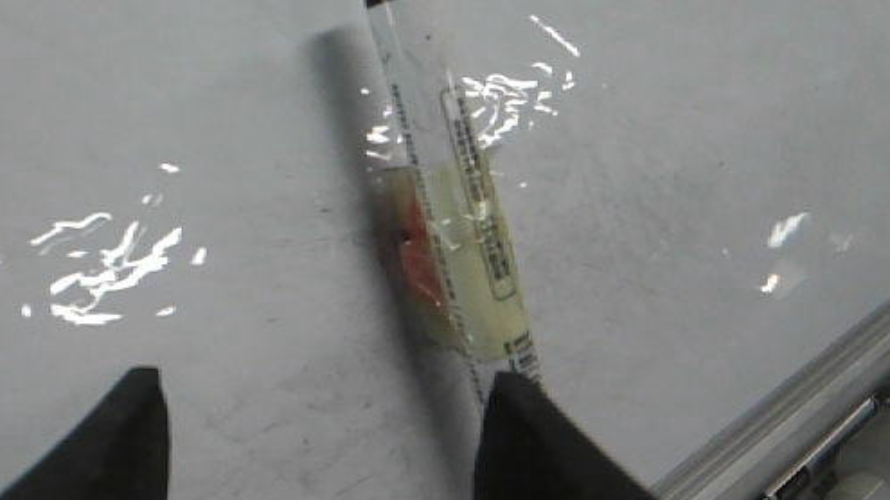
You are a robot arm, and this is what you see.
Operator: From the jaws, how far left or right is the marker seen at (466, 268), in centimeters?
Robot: From here, 3.0 cm to the right.
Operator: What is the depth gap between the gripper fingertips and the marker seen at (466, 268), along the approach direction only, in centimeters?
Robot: Approx. 6.7 cm.
